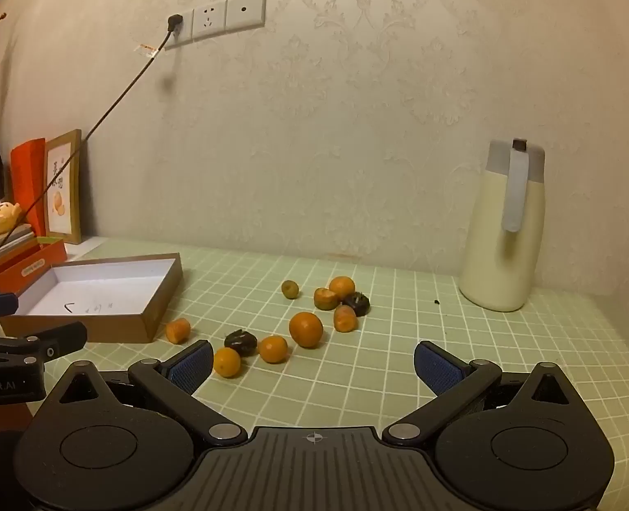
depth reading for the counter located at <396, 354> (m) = 0.353
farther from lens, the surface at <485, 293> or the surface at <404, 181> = surface at <404, 181>
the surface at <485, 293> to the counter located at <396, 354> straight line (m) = 0.200
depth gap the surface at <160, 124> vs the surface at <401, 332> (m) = 0.224
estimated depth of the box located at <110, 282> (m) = 0.508
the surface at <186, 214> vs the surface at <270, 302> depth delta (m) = 0.222
